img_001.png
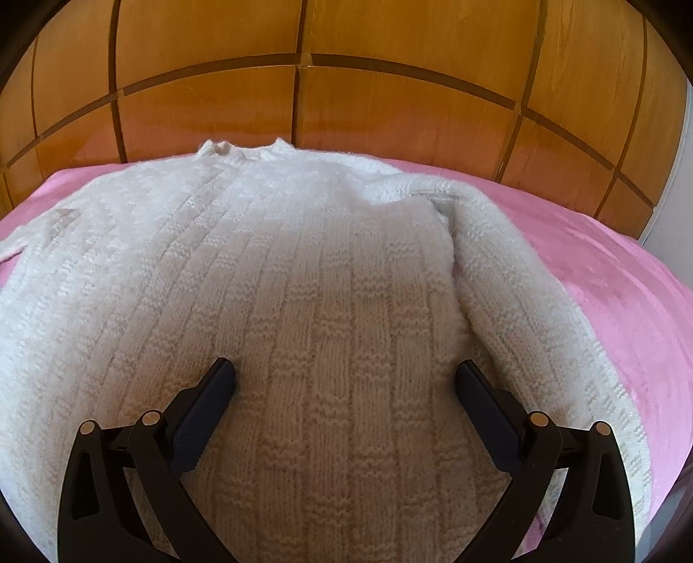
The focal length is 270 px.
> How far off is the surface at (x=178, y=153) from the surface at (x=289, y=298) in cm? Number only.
45.5
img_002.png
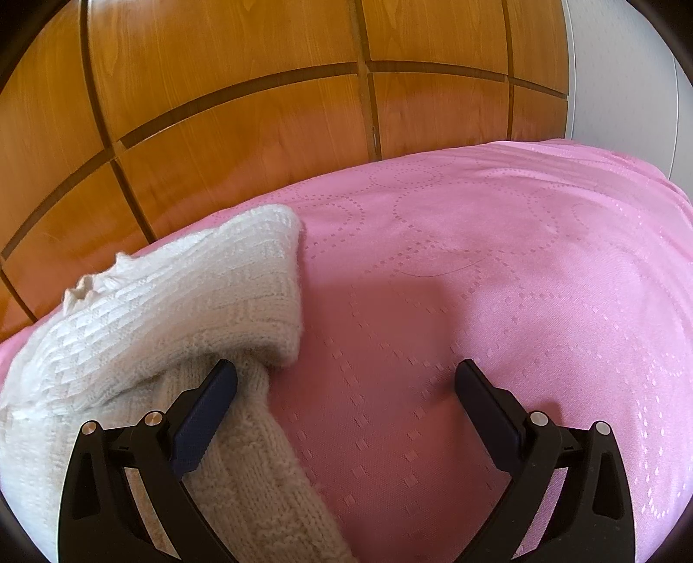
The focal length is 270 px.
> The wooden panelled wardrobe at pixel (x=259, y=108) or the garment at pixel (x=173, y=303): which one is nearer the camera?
garment
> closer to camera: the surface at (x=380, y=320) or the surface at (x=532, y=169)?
surface at (x=380, y=320)
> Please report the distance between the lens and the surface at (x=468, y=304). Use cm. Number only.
12.7
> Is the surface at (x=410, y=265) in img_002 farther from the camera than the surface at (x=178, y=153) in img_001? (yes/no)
No
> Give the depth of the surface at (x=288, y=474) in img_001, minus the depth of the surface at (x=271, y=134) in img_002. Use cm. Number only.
-24.0
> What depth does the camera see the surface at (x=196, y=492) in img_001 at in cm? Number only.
6.4
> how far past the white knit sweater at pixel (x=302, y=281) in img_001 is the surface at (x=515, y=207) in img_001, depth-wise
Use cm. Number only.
18.8
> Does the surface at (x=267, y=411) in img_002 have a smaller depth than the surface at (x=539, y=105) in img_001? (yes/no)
Yes
